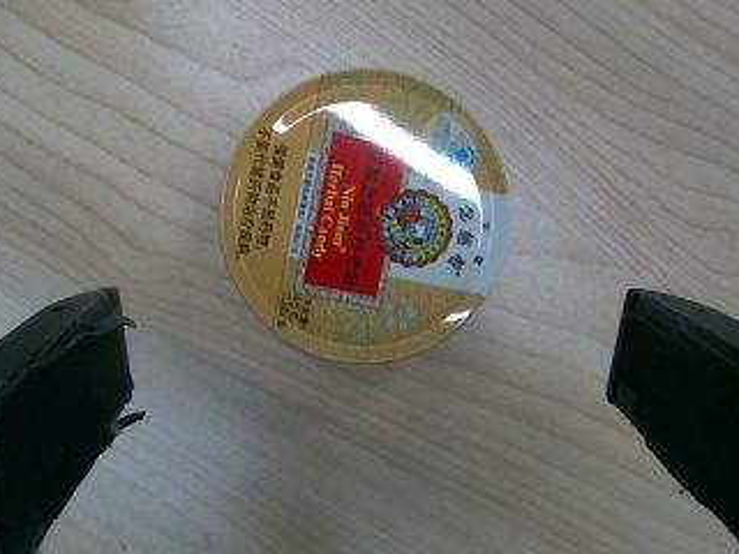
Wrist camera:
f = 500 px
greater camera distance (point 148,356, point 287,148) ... point 148,356
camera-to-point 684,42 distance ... 15.1 centimetres
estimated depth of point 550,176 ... 14.8 centimetres
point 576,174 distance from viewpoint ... 15.0 centimetres
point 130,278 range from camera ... 13.3 centimetres
